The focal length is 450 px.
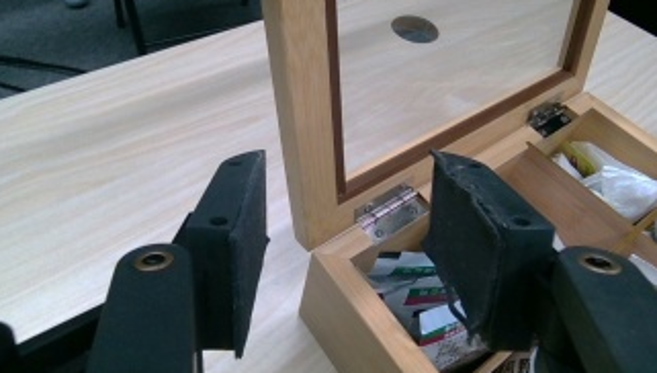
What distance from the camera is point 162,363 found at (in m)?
0.051

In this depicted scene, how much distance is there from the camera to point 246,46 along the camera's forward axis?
0.405 metres

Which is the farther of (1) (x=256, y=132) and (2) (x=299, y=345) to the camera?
(1) (x=256, y=132)

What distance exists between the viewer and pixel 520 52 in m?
0.247

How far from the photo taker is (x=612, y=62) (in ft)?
1.502

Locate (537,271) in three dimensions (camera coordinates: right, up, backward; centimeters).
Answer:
(3.5, -1.4, -7.7)

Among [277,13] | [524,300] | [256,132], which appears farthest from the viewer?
[256,132]

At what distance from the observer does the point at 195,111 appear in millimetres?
346

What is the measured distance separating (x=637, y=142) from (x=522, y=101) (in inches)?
3.19

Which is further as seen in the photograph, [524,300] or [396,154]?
[396,154]

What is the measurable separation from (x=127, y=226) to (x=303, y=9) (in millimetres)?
199

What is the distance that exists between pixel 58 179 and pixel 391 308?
237 millimetres

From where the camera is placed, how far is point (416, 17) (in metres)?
0.186

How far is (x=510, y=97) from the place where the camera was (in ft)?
0.854

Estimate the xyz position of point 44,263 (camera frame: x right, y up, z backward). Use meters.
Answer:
(-0.167, -0.045, -0.256)

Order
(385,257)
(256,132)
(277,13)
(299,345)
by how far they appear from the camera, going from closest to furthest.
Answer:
(277,13) < (385,257) < (299,345) < (256,132)

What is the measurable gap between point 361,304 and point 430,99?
0.339 feet

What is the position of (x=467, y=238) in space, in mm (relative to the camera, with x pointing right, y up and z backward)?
(27, -10, -88)

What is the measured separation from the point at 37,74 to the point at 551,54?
4.462 feet

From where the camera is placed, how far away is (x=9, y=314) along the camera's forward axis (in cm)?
23.7

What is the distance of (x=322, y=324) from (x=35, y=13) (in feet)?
5.269

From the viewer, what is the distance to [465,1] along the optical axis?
0.201 metres
